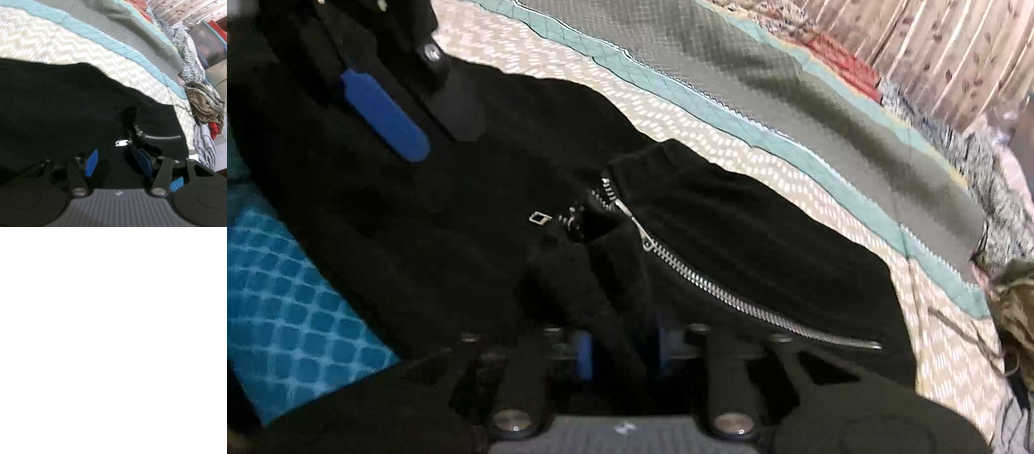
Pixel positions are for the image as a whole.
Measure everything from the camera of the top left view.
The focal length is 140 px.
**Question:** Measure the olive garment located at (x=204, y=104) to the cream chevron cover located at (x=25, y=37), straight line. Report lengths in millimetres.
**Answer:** about 740 mm

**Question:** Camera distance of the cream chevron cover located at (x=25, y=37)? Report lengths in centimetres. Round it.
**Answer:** about 19 cm

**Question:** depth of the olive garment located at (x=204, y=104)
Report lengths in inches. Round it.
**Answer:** about 22 in

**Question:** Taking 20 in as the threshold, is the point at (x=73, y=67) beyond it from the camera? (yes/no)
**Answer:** no

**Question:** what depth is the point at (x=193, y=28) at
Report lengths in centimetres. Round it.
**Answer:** about 104 cm

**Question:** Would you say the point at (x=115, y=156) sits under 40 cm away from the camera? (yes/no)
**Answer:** yes

